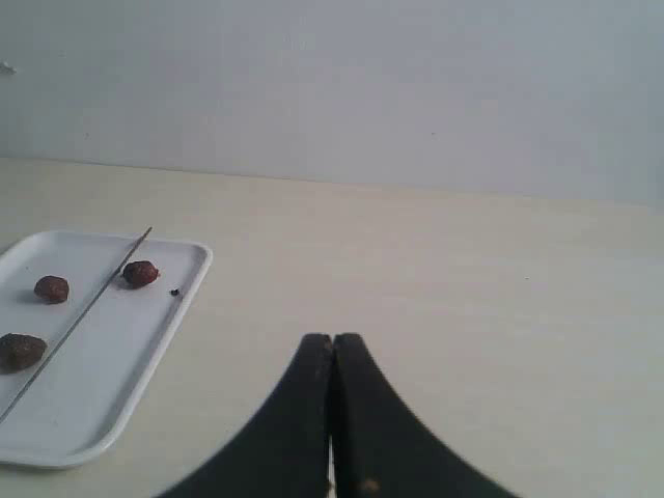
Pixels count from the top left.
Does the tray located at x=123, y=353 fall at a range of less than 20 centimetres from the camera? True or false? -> False.
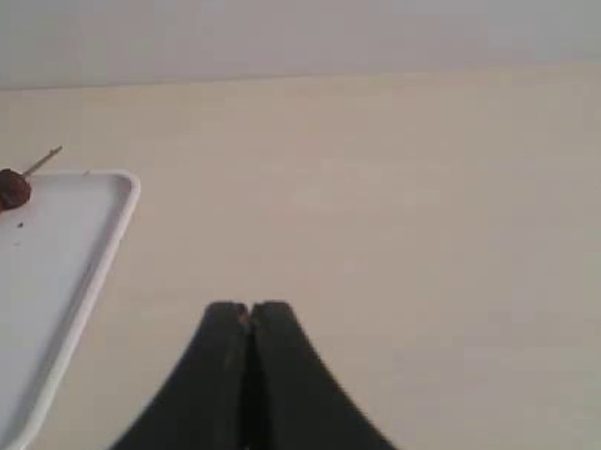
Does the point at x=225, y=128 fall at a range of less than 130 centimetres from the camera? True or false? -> True.
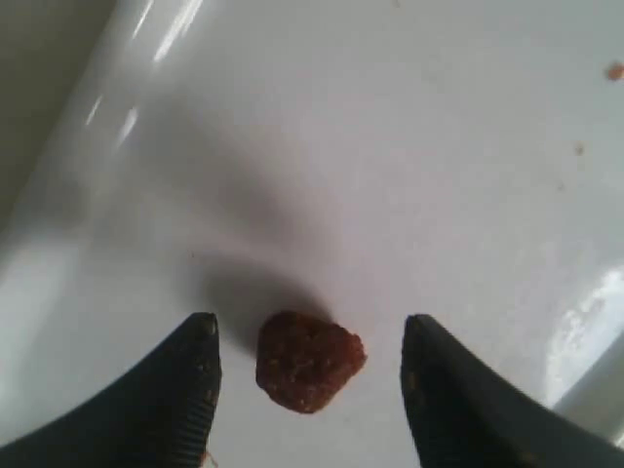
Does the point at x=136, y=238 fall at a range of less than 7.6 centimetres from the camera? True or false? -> False.
